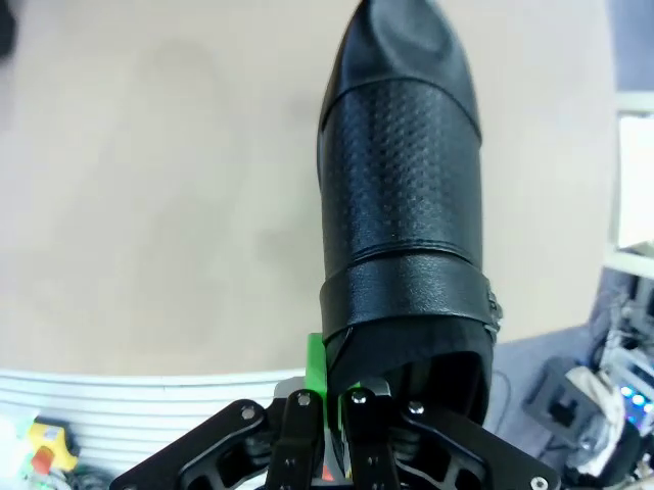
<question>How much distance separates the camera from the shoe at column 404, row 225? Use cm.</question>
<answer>Approximately 11.7 cm.</answer>
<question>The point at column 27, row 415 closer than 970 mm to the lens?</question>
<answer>yep</answer>
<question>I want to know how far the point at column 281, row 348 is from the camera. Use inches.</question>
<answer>14.0 in, roughly.</answer>
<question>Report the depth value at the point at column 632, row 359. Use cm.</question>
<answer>It's about 158.7 cm away.</answer>
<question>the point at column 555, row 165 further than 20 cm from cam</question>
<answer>yep</answer>
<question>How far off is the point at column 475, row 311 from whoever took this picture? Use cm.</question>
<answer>The depth is 10.9 cm.</answer>
